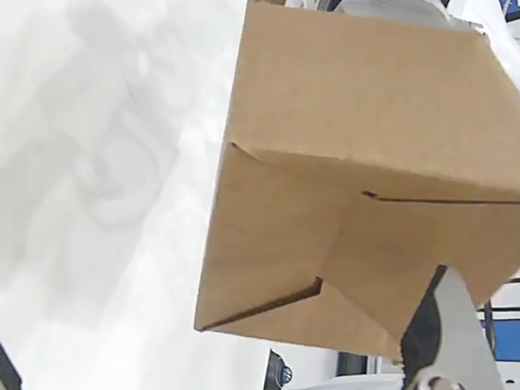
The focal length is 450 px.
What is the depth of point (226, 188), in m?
0.105
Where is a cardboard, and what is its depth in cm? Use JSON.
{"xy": [384, 152], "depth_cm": 9.8}
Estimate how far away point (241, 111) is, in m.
0.104
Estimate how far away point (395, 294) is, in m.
0.129
